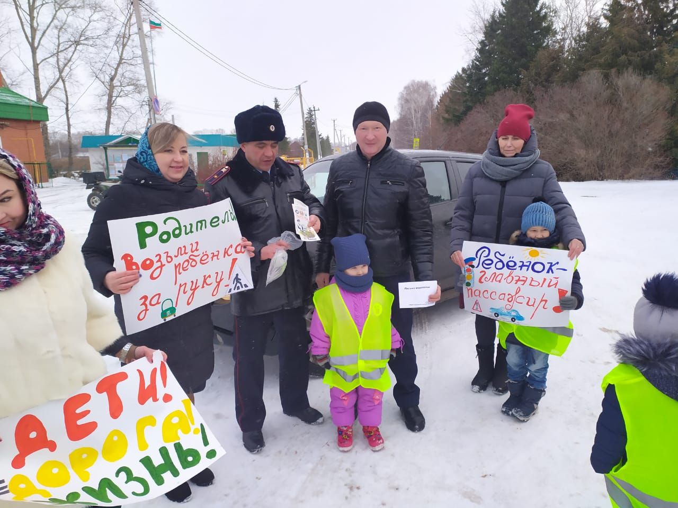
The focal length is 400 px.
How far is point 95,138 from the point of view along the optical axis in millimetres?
32969

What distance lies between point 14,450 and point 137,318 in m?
0.70

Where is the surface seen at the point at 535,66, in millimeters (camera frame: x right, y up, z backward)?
(12383, 11815, -25359)

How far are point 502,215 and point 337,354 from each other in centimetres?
151

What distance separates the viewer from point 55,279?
1434 mm

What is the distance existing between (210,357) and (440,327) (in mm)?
2765

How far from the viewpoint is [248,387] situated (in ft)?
8.71

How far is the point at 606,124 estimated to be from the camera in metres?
17.9

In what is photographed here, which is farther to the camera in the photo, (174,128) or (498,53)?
(498,53)

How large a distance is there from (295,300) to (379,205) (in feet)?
2.75

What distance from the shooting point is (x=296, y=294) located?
8.75 feet

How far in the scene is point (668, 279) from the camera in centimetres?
136

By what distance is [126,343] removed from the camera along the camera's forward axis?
183cm

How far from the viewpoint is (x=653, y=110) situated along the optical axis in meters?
17.2

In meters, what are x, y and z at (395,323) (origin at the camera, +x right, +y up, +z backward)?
(0.40, -0.48, -2.79)

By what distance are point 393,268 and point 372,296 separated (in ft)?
0.94

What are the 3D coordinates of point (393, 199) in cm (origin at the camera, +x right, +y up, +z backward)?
(35, 36, -262)

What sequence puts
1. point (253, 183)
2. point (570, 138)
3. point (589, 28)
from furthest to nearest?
point (589, 28), point (570, 138), point (253, 183)

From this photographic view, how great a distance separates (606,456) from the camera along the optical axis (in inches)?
60.1

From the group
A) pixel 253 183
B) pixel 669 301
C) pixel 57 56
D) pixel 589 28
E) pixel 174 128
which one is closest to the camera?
pixel 669 301

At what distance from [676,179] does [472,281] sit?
72.9 feet

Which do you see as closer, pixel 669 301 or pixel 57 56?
pixel 669 301

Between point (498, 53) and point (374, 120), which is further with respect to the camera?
point (498, 53)
